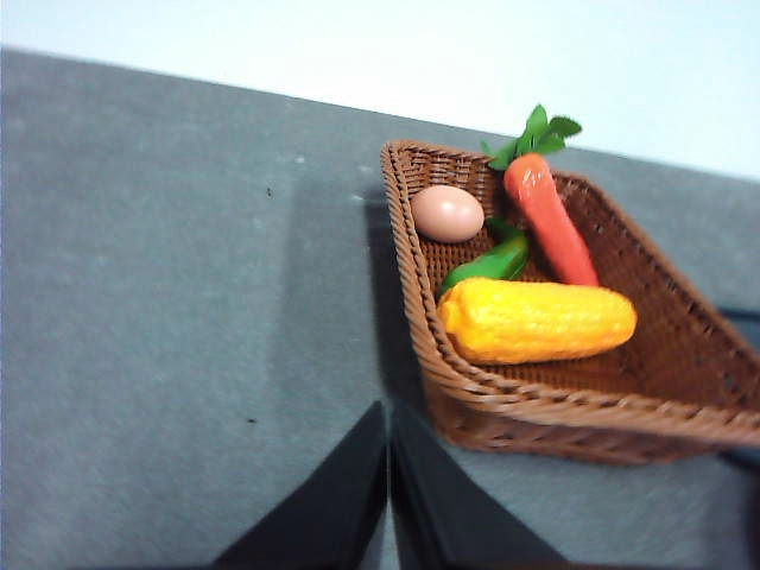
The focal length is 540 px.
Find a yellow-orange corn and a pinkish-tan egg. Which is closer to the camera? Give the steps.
Yellow-orange corn: at (537, 321), depth ≈ 29.3 cm
Pinkish-tan egg: at (448, 215), depth ≈ 41.0 cm
Depths: 29.3 < 41.0
Closer: yellow-orange corn
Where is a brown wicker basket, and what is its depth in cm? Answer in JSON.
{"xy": [410, 279], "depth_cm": 27.6}
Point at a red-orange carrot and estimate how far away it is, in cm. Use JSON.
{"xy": [549, 220], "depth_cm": 41.9}
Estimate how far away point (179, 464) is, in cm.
23.3
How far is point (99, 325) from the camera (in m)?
0.288
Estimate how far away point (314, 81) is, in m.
0.703
